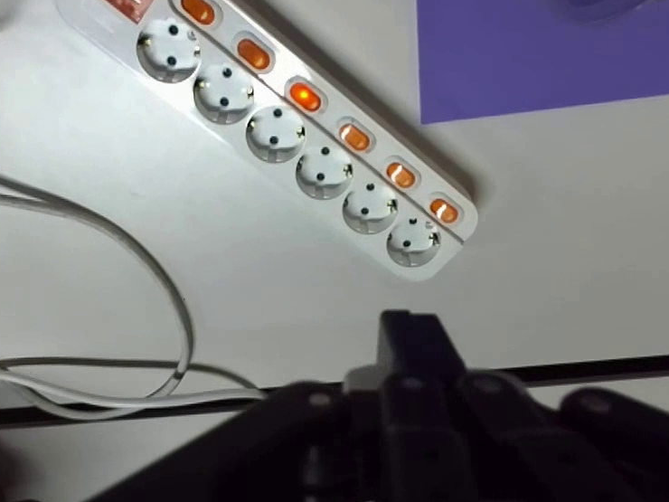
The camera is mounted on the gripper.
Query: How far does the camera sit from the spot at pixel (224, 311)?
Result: Looking through the camera, the spot at pixel (224, 311) is about 21.4 inches away.
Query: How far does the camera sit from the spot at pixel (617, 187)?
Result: Looking through the camera, the spot at pixel (617, 187) is about 20.3 inches away.
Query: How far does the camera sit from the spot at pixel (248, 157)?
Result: Looking through the camera, the spot at pixel (248, 157) is about 17.5 inches away.
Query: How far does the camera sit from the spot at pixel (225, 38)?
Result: Looking through the camera, the spot at pixel (225, 38) is about 16.2 inches away.
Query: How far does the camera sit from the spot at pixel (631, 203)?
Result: Looking through the camera, the spot at pixel (631, 203) is about 20.6 inches away.
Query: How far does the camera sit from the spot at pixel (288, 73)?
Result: Looking through the camera, the spot at pixel (288, 73) is about 16.7 inches away.
